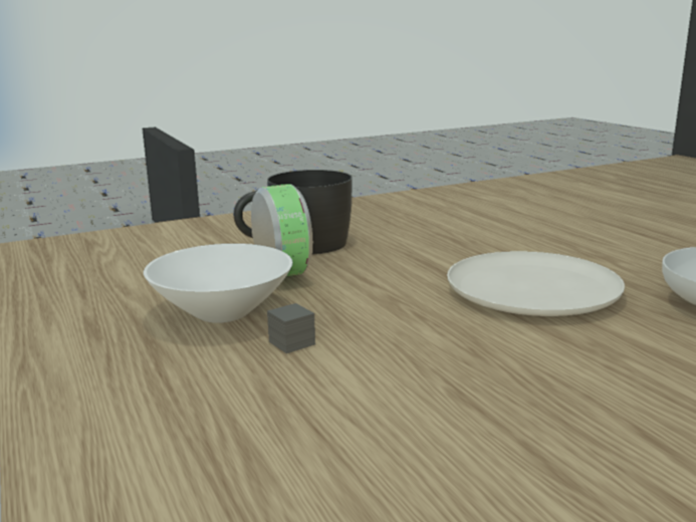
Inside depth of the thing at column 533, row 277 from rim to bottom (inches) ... 0.4
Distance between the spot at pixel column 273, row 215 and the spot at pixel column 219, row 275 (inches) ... 2.8
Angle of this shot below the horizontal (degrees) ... 18
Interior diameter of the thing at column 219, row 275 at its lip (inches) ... 4.5
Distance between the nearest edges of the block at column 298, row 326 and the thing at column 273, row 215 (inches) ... 3.8
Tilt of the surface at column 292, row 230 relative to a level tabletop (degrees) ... 74
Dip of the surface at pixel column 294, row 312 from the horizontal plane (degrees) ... 1
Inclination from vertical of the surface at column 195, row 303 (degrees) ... 41
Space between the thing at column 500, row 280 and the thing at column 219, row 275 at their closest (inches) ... 5.5
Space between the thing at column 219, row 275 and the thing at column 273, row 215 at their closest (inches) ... 0.3
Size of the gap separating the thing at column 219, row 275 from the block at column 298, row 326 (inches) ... 0.8
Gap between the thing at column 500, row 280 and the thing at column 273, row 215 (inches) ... 4.8
